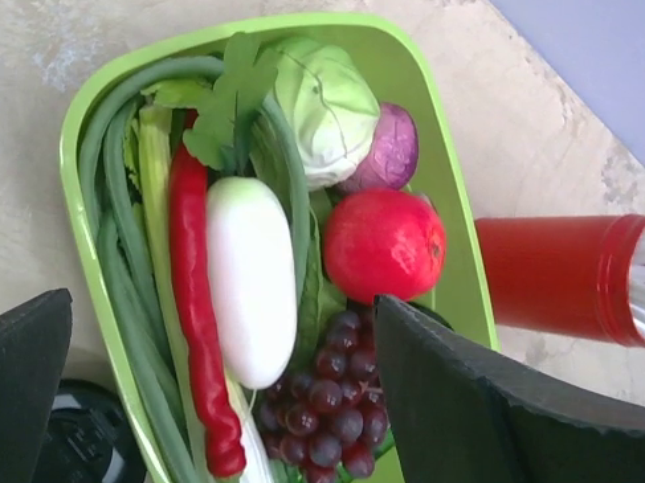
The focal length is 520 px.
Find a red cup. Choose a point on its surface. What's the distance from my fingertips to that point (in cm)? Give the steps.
Where the fingertips would meet: pixel (219, 306), depth ≈ 14.8 cm
Red cup: pixel (555, 269), depth ≈ 40.9 cm
Ahead = object depth - fingertip depth = 40.9 - 14.8 = 26.1 cm
Right of the fingertips ≈ 25.4 cm
Down from the fingertips ≈ 1.4 cm
Distance = √(ahead² + right² + down²) = √(26.1² + 25.4² + 1.4²) = 36.4 cm
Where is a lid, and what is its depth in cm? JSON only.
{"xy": [88, 481], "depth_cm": 31.0}
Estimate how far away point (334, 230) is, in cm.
33.3
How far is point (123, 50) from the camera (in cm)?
35.0
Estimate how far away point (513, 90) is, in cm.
55.1
